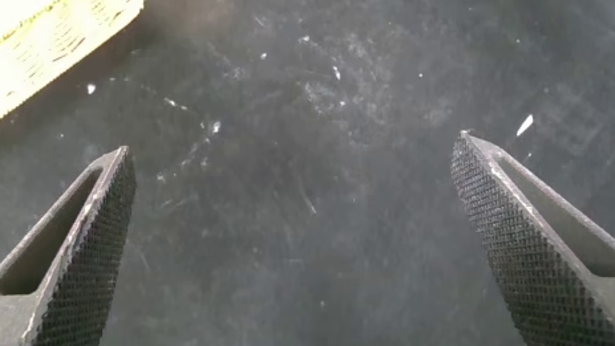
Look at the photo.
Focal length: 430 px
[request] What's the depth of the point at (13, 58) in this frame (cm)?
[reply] 23.9 centimeters
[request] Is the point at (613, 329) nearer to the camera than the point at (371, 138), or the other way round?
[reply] The point at (613, 329)
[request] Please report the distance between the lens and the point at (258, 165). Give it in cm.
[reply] 29.3 centimeters
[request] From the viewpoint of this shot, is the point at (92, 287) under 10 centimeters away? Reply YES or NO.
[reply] YES
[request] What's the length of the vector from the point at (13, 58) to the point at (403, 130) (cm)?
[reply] 26.3 centimeters
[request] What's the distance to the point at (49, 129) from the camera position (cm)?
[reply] 27.0 centimeters
